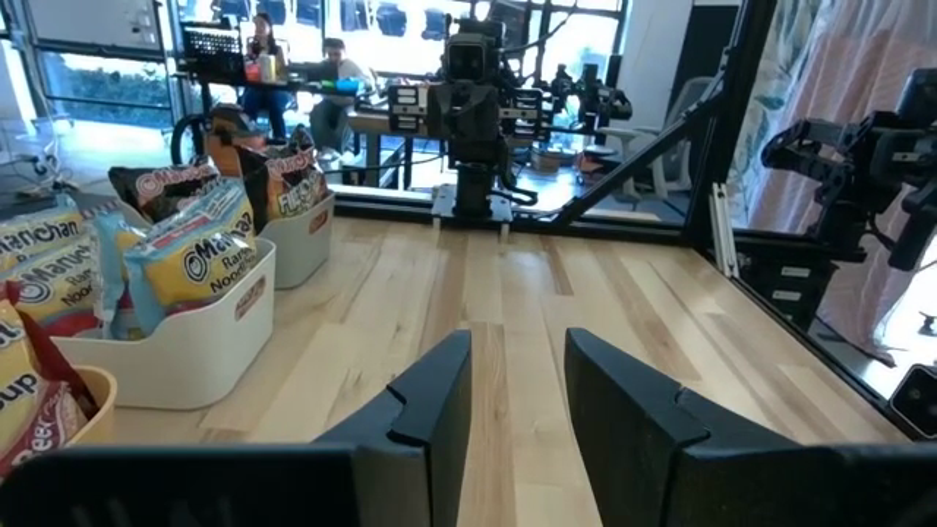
[request] Say whether the packet @ (193, 256) is left of the gripper. Answer yes or no.
[reply] Yes.
[request] Is the gripper going to be short of the packet @ (193, 256) even after moving 8 centimeters in the direction it points? Answer yes or no.
[reply] Yes.
